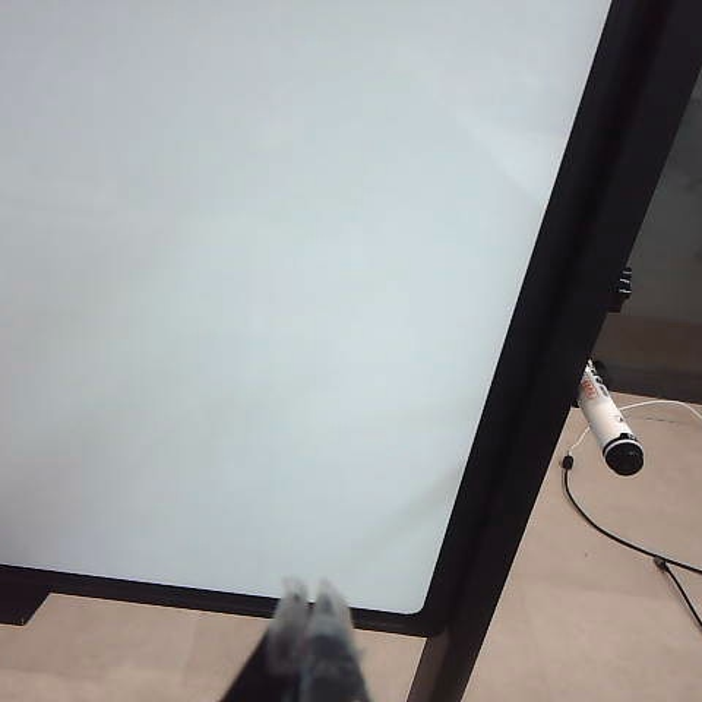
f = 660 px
For alignment with the pen, is a rightward move of the end effector required? Yes or no?
Answer: yes
Depth reading at the pen, in cm? Number only.
Answer: 29.2
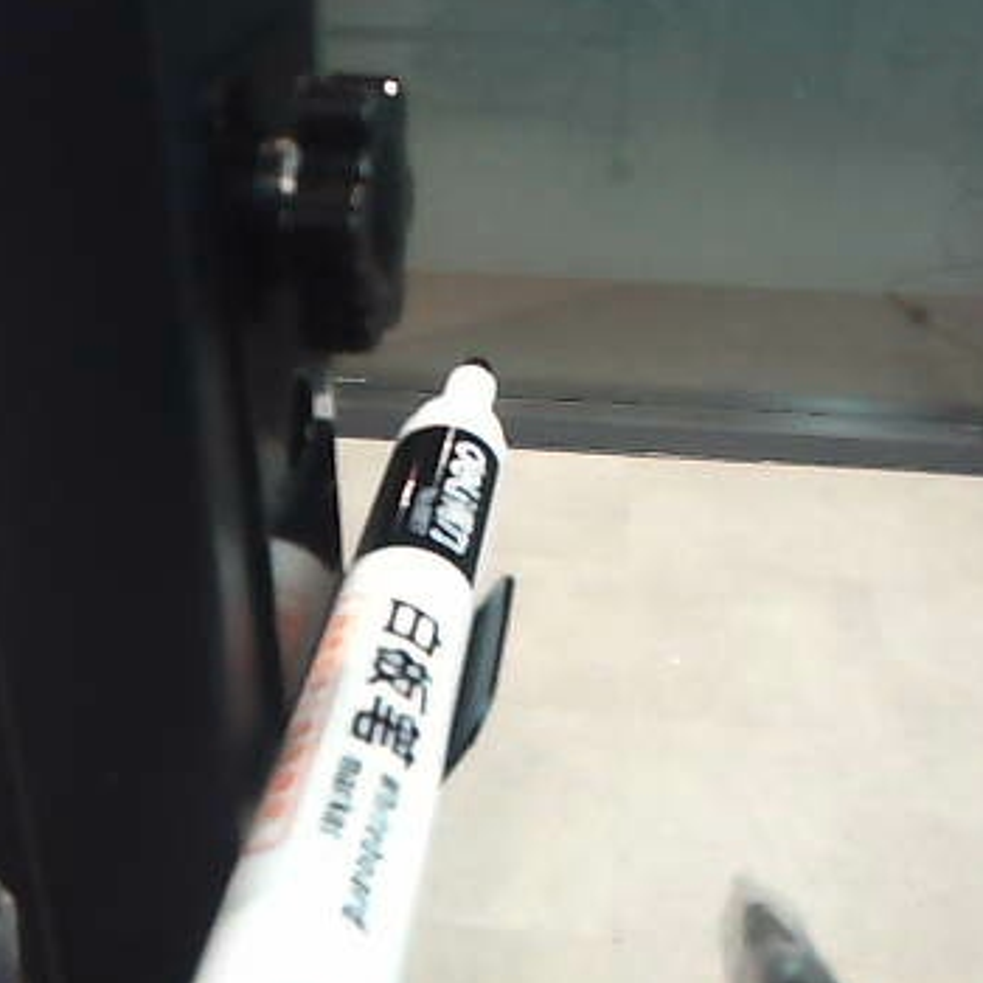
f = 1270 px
Depth reading at the pen located at (363, 776), in cm? Number only.
Answer: 10.5
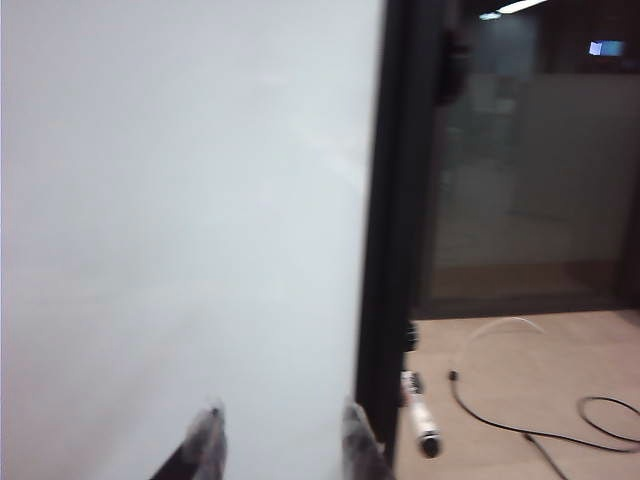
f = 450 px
Depth reading at the pen located at (420, 418), in cm? Number only.
Answer: 34.4
